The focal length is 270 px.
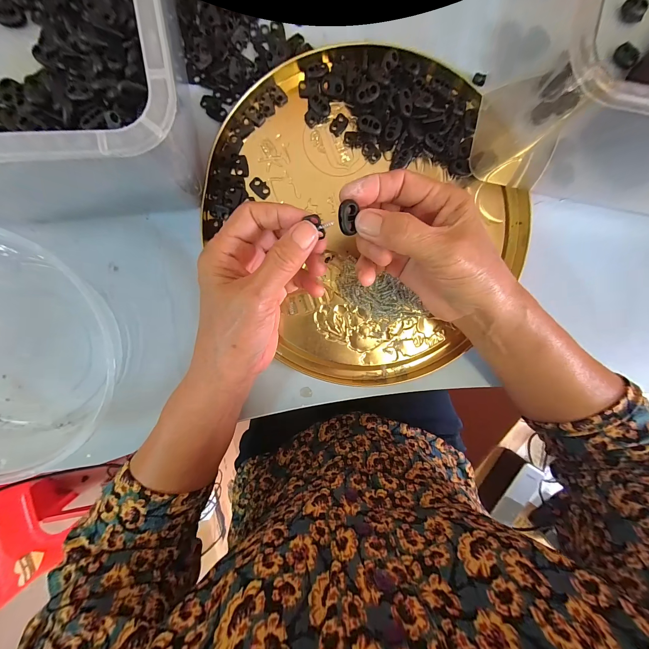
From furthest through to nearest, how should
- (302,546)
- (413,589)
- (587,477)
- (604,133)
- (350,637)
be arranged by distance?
1. (604,133)
2. (587,477)
3. (302,546)
4. (413,589)
5. (350,637)

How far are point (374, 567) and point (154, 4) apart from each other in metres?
0.327

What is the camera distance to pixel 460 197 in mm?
182

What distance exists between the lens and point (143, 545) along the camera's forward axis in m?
0.221

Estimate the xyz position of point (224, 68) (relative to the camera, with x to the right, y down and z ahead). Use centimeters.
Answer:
(-8.6, -22.0, 23.5)

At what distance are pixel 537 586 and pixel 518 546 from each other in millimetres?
27

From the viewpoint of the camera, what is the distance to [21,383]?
24.2 centimetres

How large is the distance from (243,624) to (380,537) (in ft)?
0.349

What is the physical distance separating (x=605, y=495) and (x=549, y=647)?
0.142m

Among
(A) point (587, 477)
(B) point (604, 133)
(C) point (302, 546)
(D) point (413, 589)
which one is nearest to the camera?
(D) point (413, 589)

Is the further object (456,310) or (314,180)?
(314,180)

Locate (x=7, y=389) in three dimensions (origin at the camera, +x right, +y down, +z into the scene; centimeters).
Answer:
(-27.9, 5.8, 24.1)

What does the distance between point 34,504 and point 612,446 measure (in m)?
0.943

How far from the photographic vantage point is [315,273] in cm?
20.7

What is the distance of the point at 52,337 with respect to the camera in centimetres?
24.5

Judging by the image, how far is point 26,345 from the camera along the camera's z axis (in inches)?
9.56

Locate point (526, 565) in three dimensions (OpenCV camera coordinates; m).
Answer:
(0.131, 0.156, 0.178)

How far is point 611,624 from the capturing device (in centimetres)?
15.3

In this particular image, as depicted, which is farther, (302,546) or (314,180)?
(314,180)

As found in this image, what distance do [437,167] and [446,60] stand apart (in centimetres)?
9.2

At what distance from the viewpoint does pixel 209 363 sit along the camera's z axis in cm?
18.3

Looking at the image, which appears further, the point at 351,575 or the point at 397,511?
the point at 397,511

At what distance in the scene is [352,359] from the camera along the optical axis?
0.902 feet
